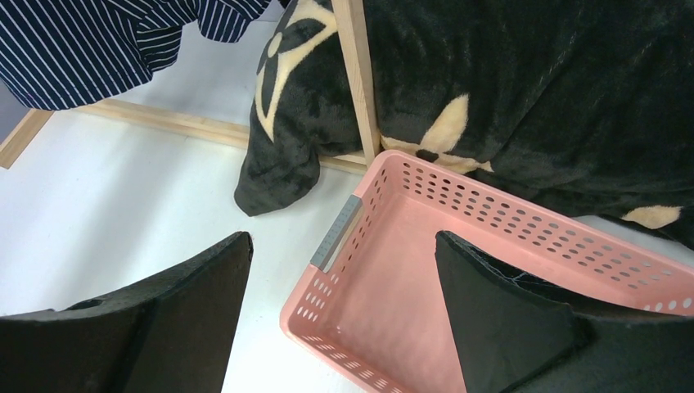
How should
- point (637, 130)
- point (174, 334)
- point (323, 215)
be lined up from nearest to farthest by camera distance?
point (174, 334)
point (637, 130)
point (323, 215)

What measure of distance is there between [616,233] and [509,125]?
197 millimetres

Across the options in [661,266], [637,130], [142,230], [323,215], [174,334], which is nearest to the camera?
[174,334]

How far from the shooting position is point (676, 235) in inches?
13.10

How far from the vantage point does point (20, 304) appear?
1.505ft

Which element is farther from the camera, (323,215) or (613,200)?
(323,215)

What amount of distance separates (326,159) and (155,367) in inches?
15.41

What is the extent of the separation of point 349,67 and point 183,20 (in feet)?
0.53

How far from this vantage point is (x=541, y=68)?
0.27 meters

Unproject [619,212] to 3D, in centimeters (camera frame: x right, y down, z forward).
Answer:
(27.3, 1.5, 34.9)

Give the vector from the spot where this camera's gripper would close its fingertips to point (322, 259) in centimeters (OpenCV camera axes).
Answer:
(-1.9, 4.0, 18.0)

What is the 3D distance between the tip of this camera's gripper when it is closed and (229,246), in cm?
4.7

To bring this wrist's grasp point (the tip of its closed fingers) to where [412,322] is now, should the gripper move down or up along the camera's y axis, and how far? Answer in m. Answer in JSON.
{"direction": "down", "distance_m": 0.114}

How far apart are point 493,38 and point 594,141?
4.49 inches

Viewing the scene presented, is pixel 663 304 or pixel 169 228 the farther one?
pixel 169 228

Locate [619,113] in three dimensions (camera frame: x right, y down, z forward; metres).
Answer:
(0.206, -0.063, 0.263)

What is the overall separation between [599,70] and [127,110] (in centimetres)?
60.5

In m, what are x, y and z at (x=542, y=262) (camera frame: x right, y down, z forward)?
(0.208, 0.068, 0.371)

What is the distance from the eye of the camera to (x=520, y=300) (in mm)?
77

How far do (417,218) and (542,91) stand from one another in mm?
192

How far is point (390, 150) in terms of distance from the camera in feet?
1.21

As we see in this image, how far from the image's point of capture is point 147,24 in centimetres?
29.1

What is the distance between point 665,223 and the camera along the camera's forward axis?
33.3 centimetres

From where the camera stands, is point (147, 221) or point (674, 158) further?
point (147, 221)

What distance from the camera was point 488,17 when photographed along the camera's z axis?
268 mm

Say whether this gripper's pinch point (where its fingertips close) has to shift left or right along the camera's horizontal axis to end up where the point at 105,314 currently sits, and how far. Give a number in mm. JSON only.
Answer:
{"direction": "left", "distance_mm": 41}

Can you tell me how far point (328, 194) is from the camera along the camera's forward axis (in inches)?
17.79
